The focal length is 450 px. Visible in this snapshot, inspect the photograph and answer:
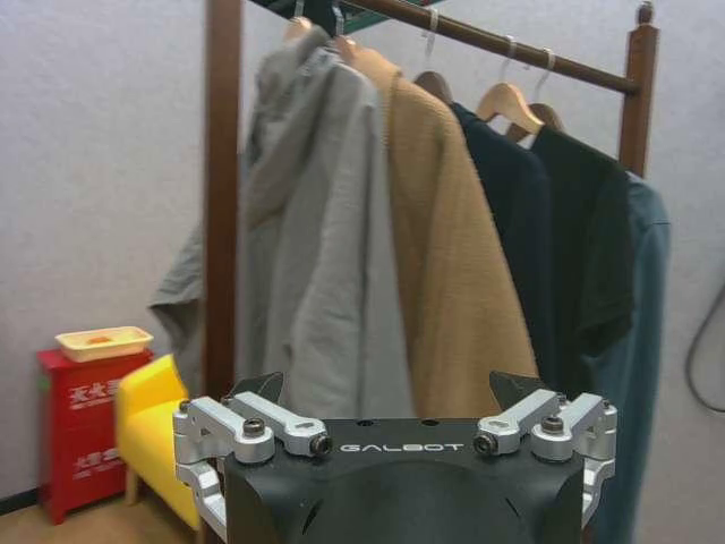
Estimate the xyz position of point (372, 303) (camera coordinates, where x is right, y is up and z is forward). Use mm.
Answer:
(6, -17, 316)

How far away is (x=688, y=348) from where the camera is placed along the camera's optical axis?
1456 millimetres

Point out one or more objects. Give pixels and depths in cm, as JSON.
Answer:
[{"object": "teal garment", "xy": [645, 341], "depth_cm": 55.3}]

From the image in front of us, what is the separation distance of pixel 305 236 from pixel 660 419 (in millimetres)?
1611

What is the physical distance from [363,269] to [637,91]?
783 millimetres

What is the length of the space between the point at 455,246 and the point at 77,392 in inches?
65.38

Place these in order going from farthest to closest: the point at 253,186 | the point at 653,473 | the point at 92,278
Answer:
the point at 92,278 → the point at 653,473 → the point at 253,186

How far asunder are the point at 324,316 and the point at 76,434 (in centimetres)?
167.2

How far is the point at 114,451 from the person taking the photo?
5.438 ft

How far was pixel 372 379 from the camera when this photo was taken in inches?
12.11

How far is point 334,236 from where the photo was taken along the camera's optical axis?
12.87 inches

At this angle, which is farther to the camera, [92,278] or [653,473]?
[92,278]

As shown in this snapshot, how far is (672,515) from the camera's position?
4.938 ft

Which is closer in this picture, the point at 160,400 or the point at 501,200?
the point at 501,200

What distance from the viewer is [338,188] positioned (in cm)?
33.6

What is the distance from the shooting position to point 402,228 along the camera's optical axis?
1.295 feet

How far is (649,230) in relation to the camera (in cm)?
55.0

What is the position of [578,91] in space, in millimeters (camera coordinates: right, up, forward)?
(798, 702, 1648)
